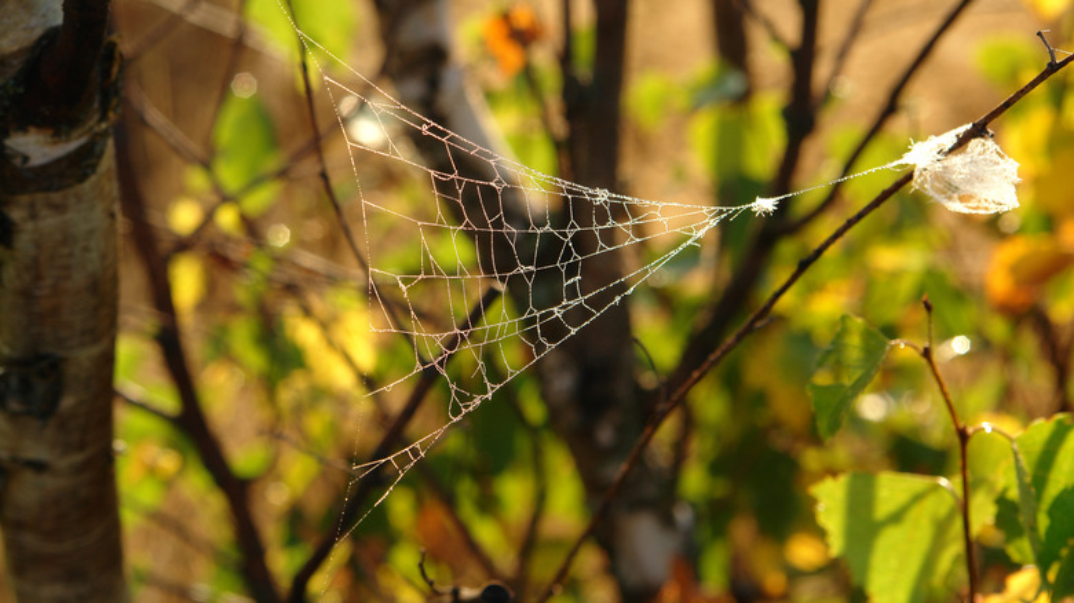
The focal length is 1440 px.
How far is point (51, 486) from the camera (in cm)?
37.9
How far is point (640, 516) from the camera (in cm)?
51.3
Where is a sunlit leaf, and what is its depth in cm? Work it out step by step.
Pixel: (245, 152)
Edge pixels: (238, 97), (254, 215)
Span in the image = √((254 - 238)² + (215 - 97)²) = 119 px
Actual span ≈ 5.0 cm
Distance from the camera = focal length · actual span / span in the image = 1440 · 5.0 / 119 = 60.5 cm
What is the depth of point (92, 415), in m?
0.38
